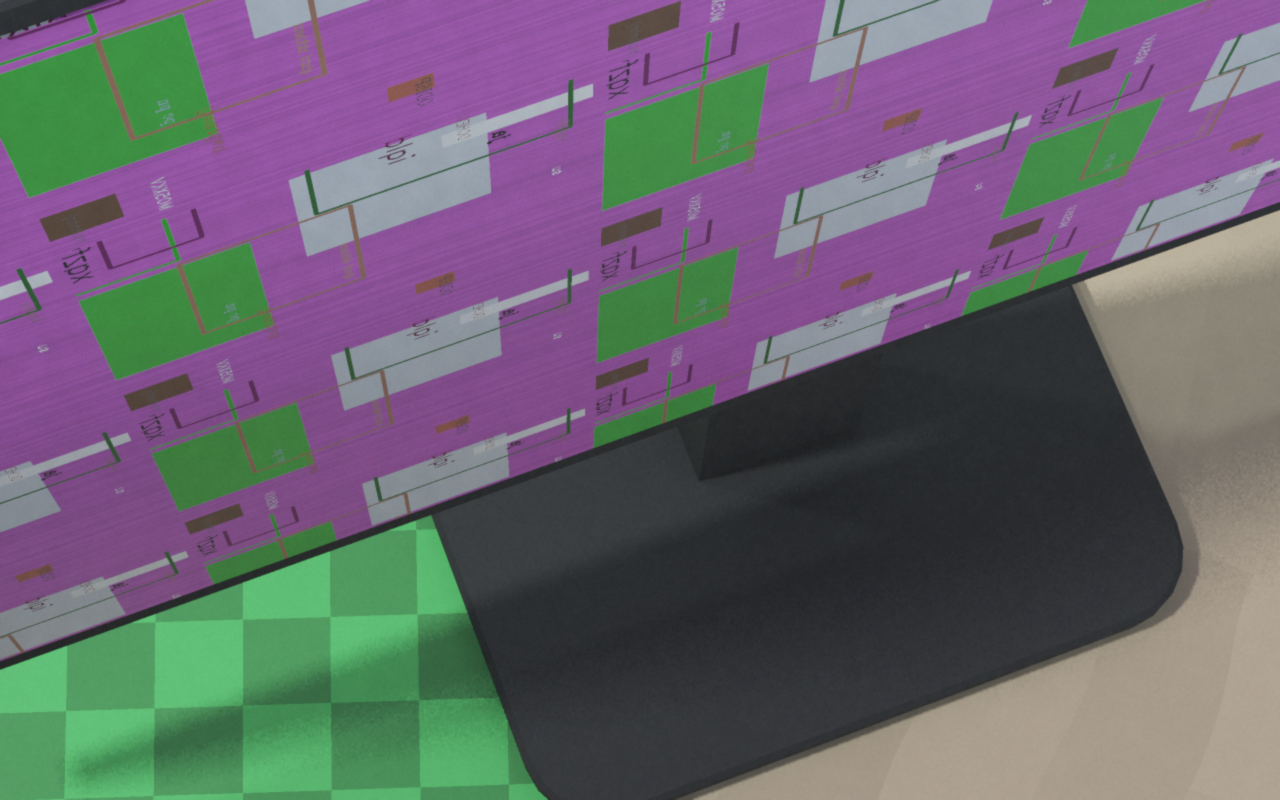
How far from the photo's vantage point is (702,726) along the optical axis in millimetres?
938

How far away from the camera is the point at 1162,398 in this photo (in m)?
0.985

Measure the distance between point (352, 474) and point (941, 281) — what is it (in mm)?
165

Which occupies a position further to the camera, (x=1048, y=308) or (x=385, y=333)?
(x=1048, y=308)

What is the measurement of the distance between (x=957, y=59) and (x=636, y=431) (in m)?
0.215

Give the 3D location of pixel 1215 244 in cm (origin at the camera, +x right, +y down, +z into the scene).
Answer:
(19.0, -5.1, 100.1)

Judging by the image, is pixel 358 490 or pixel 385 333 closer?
pixel 385 333

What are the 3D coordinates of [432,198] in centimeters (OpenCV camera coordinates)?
(-4.2, -4.1, 61.1)

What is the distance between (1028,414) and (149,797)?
30.1 cm

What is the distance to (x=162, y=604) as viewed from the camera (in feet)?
2.703

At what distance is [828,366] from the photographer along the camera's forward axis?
0.849m

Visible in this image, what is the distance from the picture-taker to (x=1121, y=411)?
97.0 cm

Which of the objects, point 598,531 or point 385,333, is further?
point 598,531

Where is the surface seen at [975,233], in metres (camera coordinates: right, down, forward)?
(0.086, -0.043, 0.778)

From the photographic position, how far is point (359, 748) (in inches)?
37.14

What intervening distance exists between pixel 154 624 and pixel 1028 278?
30.2 cm

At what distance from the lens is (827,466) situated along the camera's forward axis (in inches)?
37.90

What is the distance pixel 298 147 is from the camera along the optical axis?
561 mm

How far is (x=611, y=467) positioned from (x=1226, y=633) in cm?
20.2

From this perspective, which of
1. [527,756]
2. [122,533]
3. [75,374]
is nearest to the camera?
[75,374]

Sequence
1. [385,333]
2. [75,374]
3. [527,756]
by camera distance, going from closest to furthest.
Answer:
[75,374]
[385,333]
[527,756]

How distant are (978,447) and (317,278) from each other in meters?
0.381

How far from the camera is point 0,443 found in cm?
65.3
